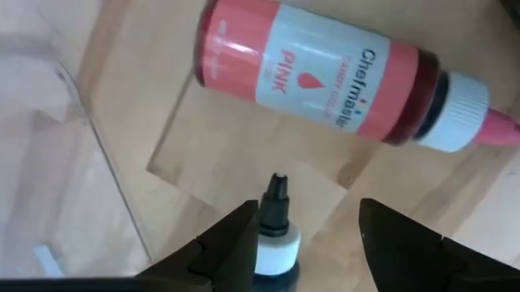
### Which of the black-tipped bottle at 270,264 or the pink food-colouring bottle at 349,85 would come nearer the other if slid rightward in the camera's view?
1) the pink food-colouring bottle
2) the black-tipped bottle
2)

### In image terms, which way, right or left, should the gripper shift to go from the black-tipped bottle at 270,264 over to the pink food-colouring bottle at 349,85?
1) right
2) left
1)

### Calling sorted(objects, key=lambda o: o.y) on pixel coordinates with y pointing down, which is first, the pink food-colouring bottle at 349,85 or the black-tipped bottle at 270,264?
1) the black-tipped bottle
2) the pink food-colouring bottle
2)

